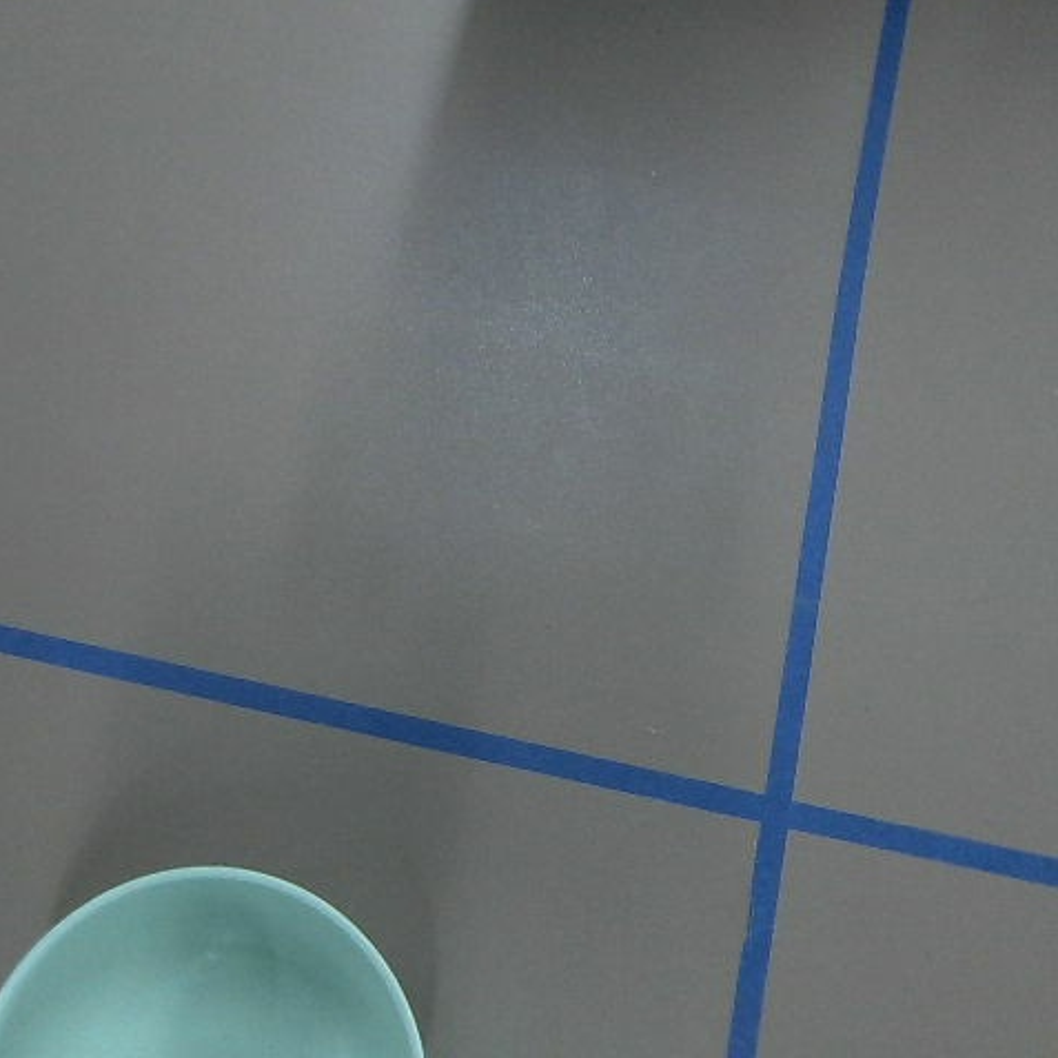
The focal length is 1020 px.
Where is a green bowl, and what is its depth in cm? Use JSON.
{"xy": [202, 959], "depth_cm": 35.1}
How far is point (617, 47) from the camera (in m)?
0.45
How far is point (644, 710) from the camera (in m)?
0.38
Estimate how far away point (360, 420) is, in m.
0.40
